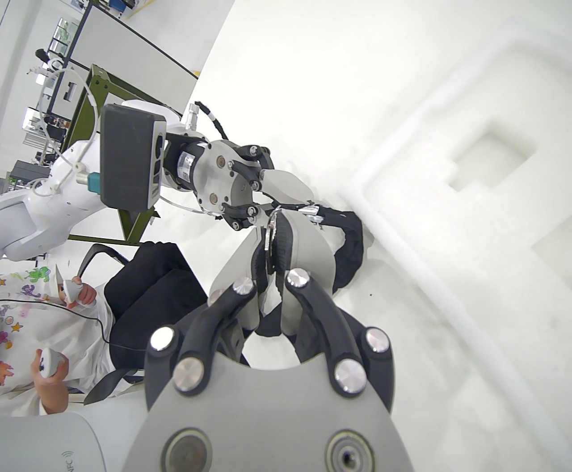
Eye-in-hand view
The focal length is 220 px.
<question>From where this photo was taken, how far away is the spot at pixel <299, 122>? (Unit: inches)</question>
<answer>12.3 inches</answer>
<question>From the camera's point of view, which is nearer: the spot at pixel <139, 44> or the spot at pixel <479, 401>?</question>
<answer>the spot at pixel <479, 401></answer>
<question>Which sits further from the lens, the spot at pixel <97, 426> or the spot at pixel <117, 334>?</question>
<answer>the spot at pixel <117, 334></answer>
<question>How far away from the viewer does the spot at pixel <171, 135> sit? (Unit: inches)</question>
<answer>8.6 inches</answer>
